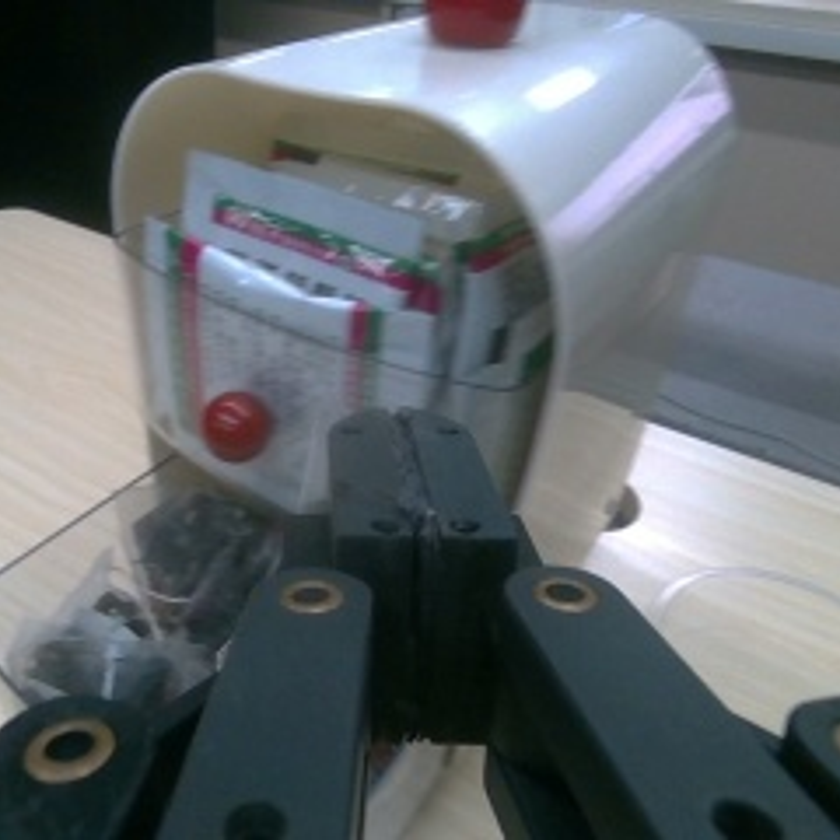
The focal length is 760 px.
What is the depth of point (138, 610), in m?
0.238
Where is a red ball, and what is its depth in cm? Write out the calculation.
Position in the image: (236, 414)
Edges: (204, 427), (271, 427)
Span in pixels = 271 − 204 = 67 px
Real span ≈ 1.6 cm
Distance = focal length × real span / span in pixels = 760 × 1.6 / 67 = 18.1 cm
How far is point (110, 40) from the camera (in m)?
1.122
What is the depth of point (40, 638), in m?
0.211
